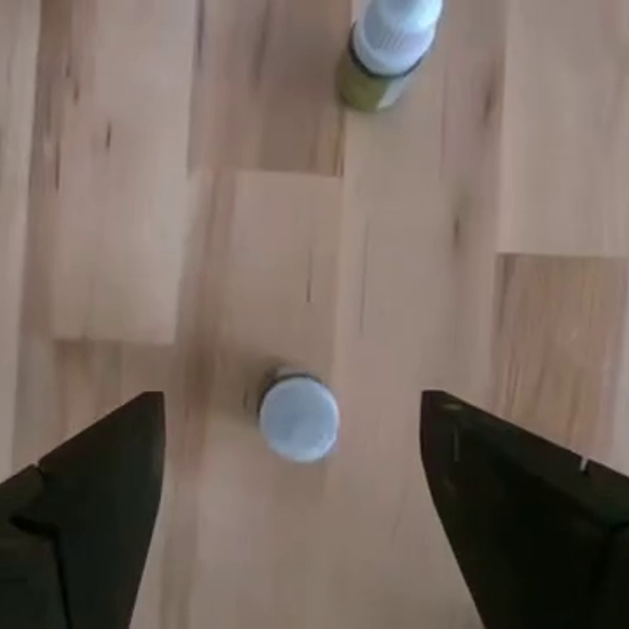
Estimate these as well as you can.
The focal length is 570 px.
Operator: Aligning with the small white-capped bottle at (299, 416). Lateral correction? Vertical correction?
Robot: right 0.3 centimeters / down 0.8 centimeters
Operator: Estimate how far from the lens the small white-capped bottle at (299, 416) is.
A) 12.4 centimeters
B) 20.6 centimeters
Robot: A
